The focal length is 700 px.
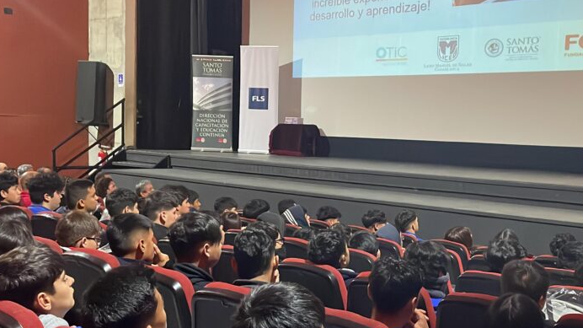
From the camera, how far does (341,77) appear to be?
9.92 metres

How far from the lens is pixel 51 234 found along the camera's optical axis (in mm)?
4141

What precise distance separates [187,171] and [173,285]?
701cm

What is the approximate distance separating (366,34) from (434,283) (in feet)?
22.8

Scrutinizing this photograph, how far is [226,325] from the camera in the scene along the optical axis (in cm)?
213

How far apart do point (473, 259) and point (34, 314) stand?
272 cm

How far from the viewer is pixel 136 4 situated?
432 inches

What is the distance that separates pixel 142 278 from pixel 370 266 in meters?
1.99

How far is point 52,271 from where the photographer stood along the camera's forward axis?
2112 millimetres

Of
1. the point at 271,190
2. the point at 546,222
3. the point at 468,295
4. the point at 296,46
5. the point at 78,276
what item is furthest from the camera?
the point at 296,46

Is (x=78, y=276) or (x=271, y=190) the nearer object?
(x=78, y=276)

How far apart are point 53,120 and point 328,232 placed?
938cm

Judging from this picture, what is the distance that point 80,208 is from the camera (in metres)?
5.00

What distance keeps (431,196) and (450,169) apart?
112 cm

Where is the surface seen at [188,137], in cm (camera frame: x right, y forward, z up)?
(-162, 1128, 40)

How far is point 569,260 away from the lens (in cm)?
400

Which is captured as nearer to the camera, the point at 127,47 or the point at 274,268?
the point at 274,268

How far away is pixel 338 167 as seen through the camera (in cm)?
808

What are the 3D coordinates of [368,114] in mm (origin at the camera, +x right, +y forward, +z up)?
(1075, 9671, 689)

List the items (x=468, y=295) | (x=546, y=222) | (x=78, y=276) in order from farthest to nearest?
(x=546, y=222) → (x=78, y=276) → (x=468, y=295)

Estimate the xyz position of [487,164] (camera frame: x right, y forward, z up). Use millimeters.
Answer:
(2406, 8393, -6)

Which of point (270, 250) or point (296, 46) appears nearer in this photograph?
point (270, 250)

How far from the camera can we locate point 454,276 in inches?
152
